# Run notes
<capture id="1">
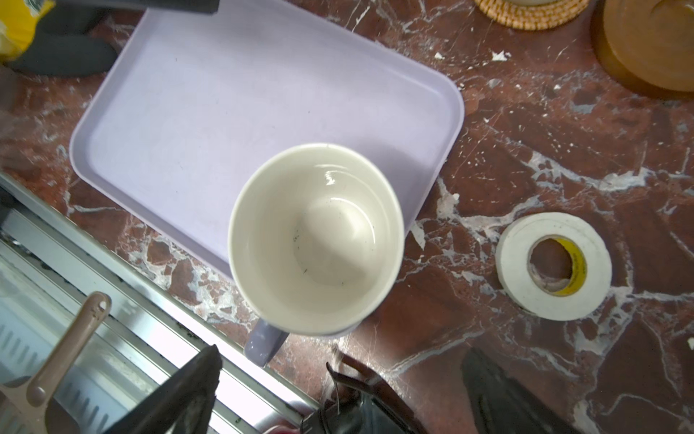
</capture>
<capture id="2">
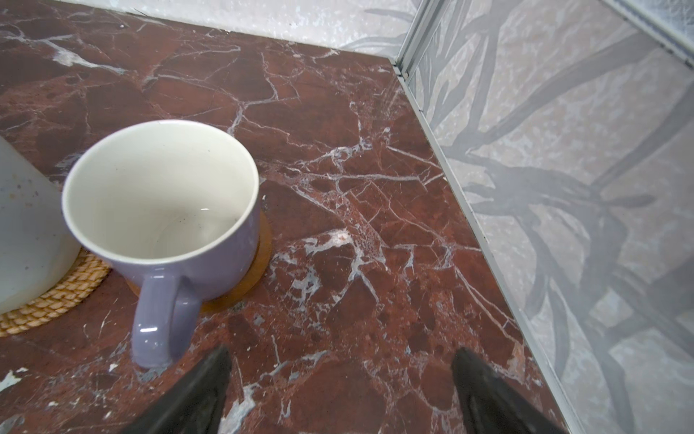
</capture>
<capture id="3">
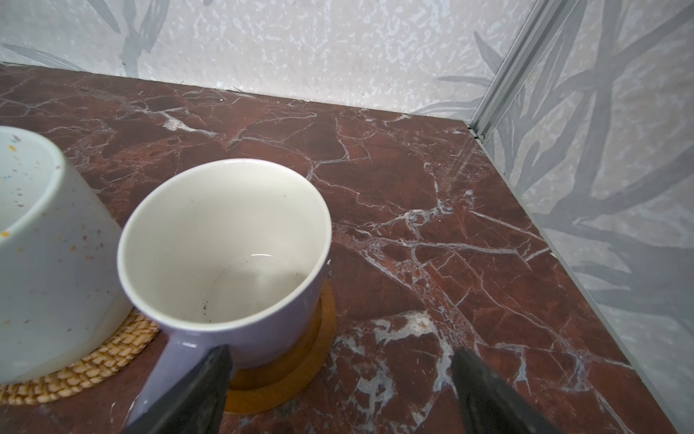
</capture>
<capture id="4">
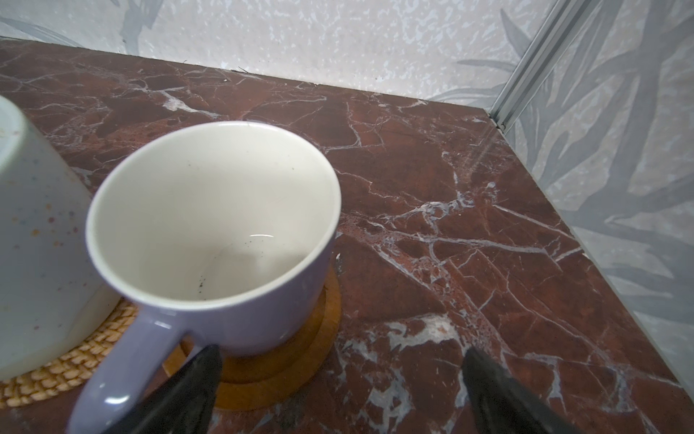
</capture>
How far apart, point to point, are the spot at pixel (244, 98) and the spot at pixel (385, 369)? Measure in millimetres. 318
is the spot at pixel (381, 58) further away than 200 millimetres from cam yes
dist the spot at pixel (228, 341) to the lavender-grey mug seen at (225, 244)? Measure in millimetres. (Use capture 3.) 71
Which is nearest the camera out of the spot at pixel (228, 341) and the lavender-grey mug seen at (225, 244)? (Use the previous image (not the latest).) spot at pixel (228, 341)
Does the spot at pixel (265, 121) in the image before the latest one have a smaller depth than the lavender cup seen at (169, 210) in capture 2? no
